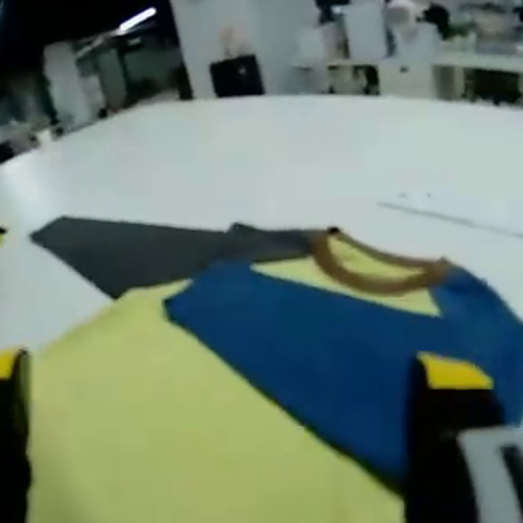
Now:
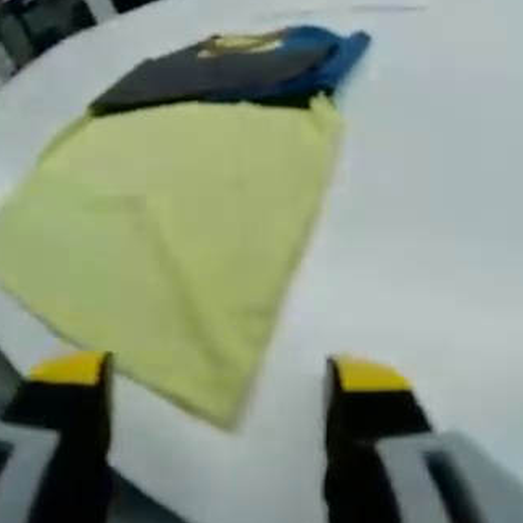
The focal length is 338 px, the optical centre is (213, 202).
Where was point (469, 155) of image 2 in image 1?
out of view
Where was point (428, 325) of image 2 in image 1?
out of view
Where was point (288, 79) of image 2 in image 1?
hidden
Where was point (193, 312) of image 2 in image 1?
out of view
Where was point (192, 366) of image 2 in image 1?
out of view
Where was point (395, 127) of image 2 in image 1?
out of view
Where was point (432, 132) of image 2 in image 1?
out of view
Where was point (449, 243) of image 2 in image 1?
out of view
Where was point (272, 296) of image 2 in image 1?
out of view
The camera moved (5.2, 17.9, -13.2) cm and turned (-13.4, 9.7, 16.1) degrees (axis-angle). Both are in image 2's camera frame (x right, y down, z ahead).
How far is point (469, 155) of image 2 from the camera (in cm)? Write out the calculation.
Match in image 1: out of view, so can't triangulate
Depth ~ 17.3 cm
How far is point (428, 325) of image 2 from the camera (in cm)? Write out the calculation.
Match in image 1: out of view, so can't triangulate
Depth ~ 12.1 cm
